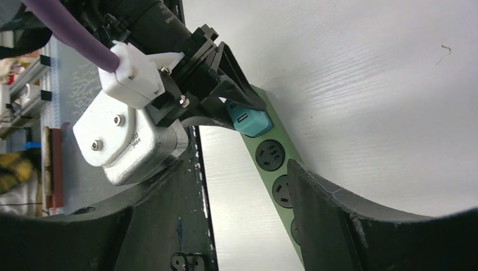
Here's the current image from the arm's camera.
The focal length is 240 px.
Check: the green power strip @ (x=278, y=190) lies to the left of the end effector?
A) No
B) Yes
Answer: A
